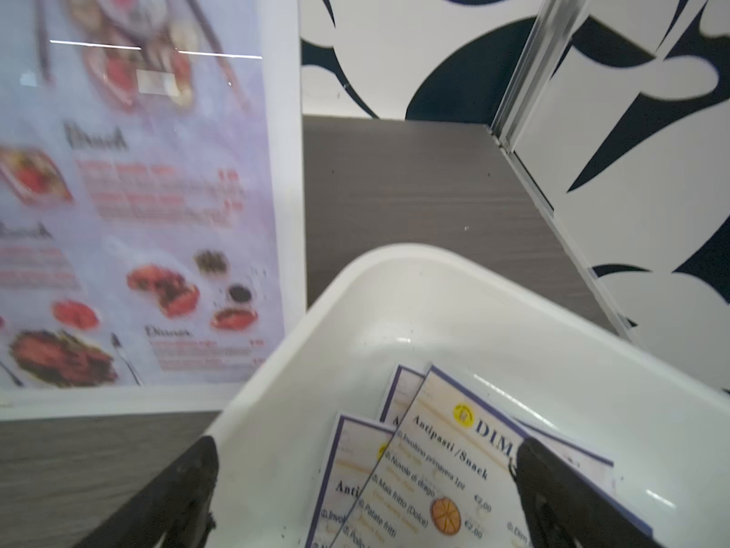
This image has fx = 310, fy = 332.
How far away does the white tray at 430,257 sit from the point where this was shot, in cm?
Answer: I'd say 16cm.
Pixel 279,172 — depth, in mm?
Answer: About 103mm.
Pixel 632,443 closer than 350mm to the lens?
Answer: Yes.
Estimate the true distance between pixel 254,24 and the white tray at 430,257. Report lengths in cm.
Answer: It comes to 12cm.
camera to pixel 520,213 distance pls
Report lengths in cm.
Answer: About 32cm.
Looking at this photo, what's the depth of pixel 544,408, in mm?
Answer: Estimated at 184mm.
